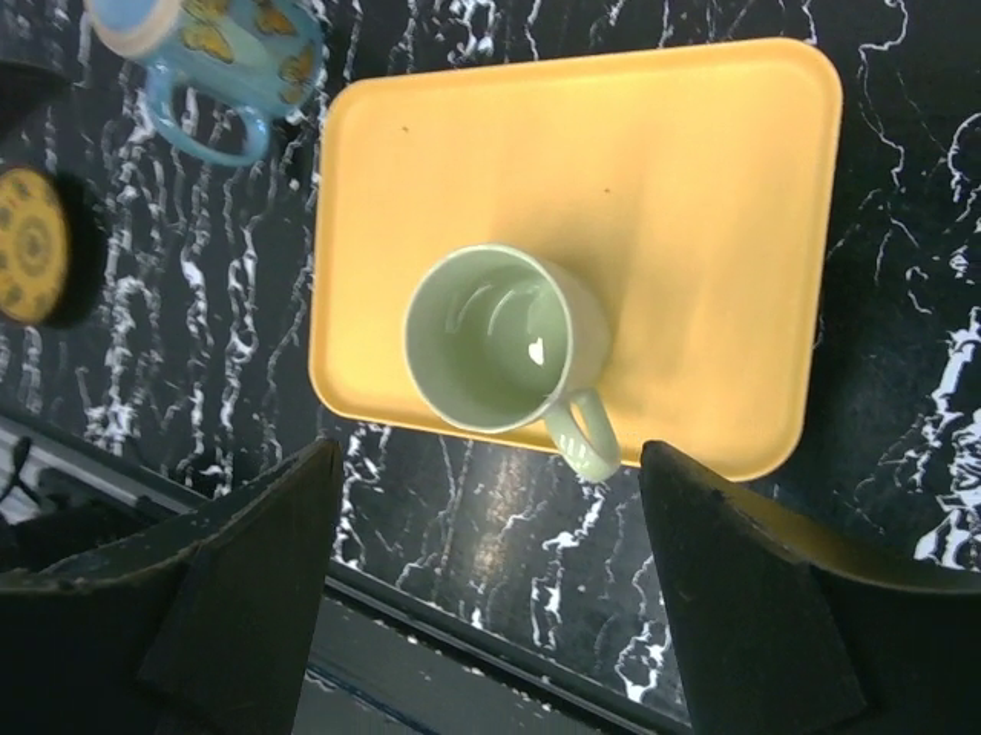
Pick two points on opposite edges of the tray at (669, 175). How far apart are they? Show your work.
Physical size ≈ 30.9 cm
Edges: (319, 205), (821, 266)
Size in the image = √((821 - 319)² + (266 - 205)²) = 506 px
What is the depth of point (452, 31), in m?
0.37
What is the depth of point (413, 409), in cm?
39.6
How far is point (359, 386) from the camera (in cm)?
41.2
